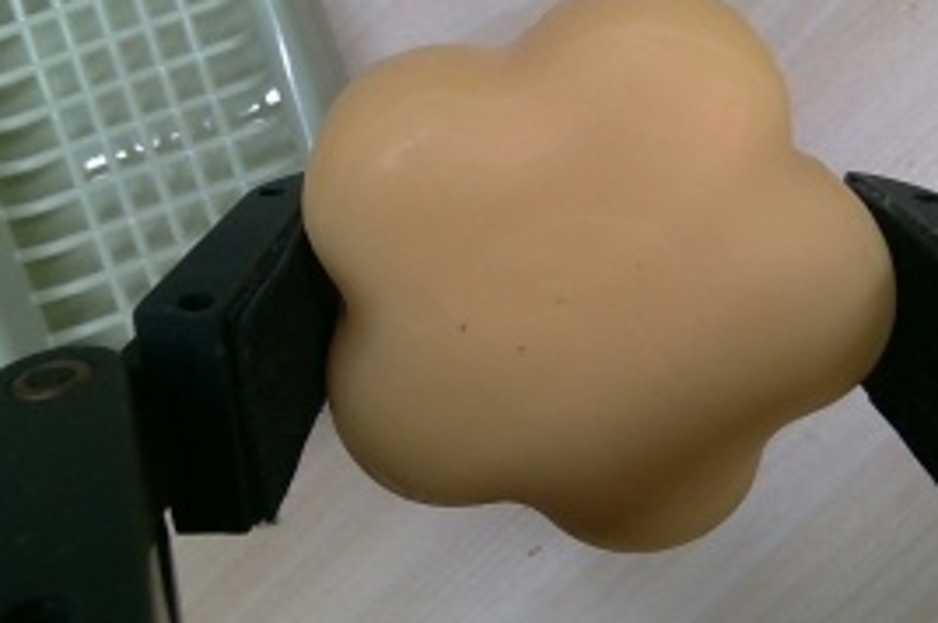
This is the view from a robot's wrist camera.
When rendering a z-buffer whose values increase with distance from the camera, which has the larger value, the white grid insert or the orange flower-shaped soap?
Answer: The white grid insert.
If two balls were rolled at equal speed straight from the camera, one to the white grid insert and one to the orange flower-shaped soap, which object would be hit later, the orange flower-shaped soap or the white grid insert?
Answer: The white grid insert.
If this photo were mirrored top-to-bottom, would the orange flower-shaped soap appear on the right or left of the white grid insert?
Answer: Right.
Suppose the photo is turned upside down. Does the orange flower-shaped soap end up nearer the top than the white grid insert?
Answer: Yes.
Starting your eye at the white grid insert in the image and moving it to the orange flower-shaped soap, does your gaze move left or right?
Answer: Right.
